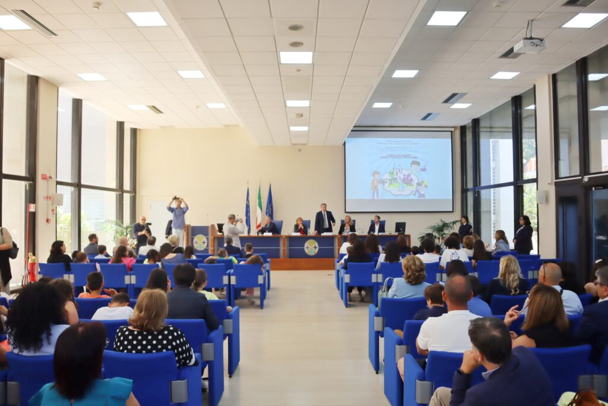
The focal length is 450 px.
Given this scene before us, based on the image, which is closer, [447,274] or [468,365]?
[468,365]

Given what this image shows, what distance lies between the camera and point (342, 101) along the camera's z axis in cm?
1044

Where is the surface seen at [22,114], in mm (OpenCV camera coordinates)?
(-6260, -1966, 10086)

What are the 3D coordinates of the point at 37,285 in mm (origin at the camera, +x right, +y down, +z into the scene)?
(-1526, 473, 2602)

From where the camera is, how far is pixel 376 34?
22.0 ft

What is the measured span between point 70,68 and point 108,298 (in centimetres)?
735

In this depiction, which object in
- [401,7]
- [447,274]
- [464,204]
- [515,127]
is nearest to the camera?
[447,274]

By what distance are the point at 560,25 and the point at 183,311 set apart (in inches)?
292

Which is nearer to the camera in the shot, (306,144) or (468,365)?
(468,365)

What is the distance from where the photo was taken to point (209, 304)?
3.86 meters

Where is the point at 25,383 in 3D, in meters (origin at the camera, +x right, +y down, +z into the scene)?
(-1.58, 1.02, 2.57)

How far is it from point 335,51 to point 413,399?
19.1 ft

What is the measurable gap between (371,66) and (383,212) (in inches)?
342

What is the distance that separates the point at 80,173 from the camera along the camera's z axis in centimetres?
1259

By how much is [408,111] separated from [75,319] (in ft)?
40.0

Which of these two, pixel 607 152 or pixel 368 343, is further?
pixel 607 152

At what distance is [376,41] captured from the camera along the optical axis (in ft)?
22.8

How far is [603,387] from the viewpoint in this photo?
2775 millimetres

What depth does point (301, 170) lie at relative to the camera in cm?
1653

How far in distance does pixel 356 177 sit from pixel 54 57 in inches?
396

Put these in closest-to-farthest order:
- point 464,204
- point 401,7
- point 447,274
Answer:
1. point 447,274
2. point 401,7
3. point 464,204

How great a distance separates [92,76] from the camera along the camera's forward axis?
1017 cm

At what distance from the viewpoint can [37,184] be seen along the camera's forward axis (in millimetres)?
10367
